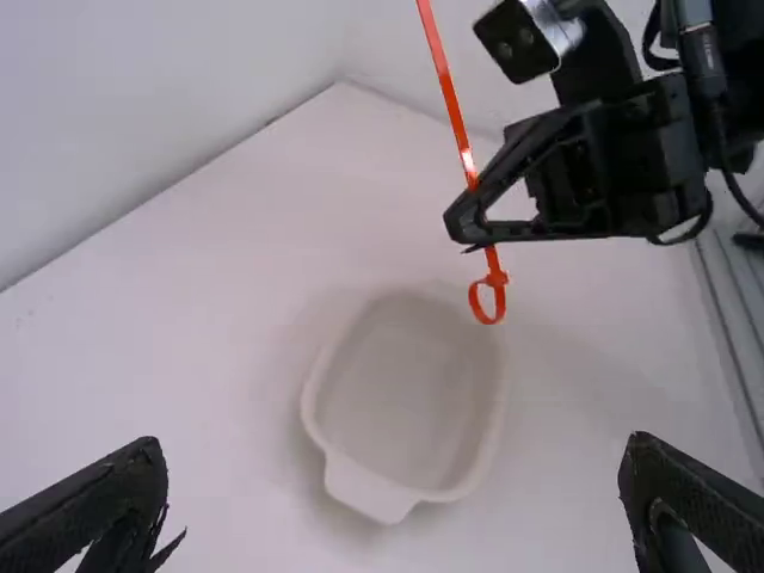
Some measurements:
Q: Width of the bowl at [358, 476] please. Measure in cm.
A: approximately 14.9 cm
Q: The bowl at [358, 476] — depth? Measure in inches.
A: approximately 11.7 in
